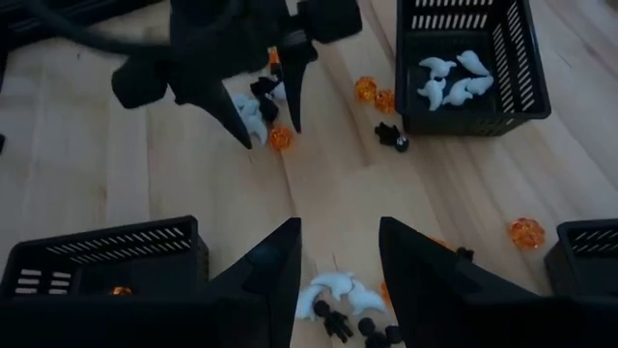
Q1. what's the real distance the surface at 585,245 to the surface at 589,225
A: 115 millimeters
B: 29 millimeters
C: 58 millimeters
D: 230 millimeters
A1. B

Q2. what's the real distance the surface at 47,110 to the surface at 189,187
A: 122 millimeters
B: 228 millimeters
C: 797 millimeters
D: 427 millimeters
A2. B

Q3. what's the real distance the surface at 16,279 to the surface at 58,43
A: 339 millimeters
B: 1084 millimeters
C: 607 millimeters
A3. A

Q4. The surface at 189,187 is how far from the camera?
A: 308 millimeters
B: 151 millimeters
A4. A

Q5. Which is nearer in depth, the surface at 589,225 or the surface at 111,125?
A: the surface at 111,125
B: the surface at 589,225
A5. B

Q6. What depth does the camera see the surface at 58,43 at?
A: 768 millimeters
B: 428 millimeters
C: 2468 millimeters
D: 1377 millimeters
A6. B

